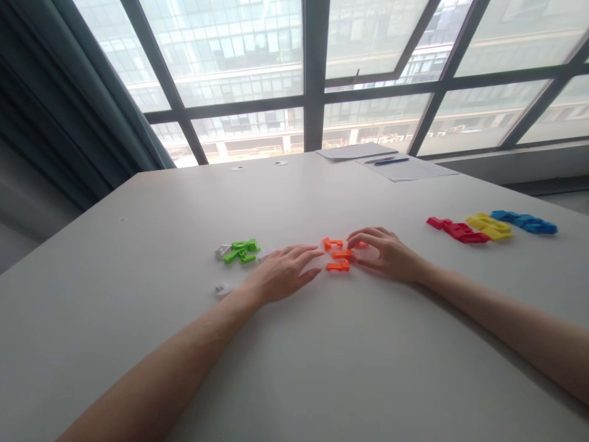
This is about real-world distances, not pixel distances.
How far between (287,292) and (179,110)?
1.39 meters

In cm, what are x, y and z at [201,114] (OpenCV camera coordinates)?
(-54.8, -83.8, 107.6)

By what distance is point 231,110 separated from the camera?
1.12 metres

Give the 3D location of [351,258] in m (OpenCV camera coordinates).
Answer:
(0.097, 0.087, 0.348)

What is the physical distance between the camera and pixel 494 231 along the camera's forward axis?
0.41m

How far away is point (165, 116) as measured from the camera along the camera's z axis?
1.01 m

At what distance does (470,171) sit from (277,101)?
1.64 meters

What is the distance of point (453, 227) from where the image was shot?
419 millimetres

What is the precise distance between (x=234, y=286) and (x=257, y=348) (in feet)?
0.36

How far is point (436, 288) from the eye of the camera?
285 millimetres

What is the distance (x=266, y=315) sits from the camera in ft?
0.89

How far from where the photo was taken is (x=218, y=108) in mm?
1089

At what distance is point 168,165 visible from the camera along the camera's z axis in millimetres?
1094

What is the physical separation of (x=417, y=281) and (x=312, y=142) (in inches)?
51.45

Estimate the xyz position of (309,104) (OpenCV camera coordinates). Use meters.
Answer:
(0.082, -0.918, 1.150)

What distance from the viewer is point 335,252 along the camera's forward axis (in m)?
0.37
